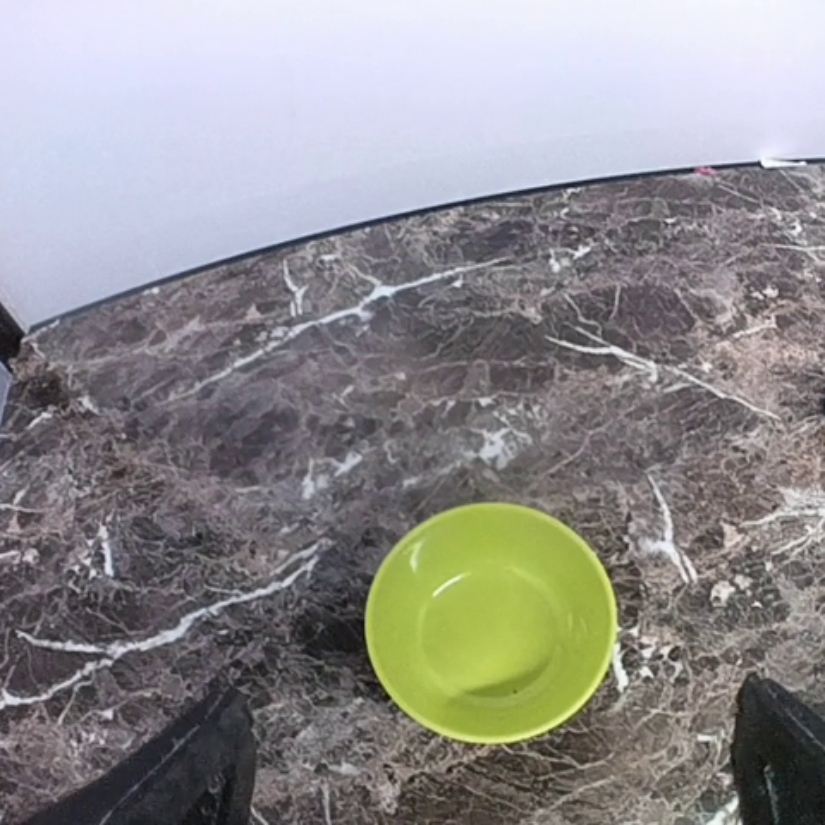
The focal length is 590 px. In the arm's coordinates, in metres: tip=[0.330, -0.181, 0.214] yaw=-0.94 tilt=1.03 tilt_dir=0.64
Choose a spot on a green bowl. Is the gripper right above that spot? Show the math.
Green bowl: at (492, 621)
Going straight down, the gripper lands at: (498, 761)
Gap right in the image ≈ -0.002 m
Gap up in the image ≈ 0.072 m
Image right, in the arm's axes = (cos(yaw), sin(yaw)) = (cos(-0.94), sin(-0.94)) = (0.590, -0.808)
Image up, in the arm's axes = (-sin(yaw), cos(yaw)) = (0.808, 0.590)
Move = gap right × image right + gap up × image up = -0.002 × (0.590, -0.808) + 0.072 × (0.808, 0.590) = (0.057, 0.044) m
New position = tip + move = (0.330, -0.181) + (0.057, 0.044) = (0.387, -0.137) m
Distance to move = √(0.057² + 0.044²) = 0.072 m
Lined up (within 0.02 m)? 0.072 ≥ 0.02, so no
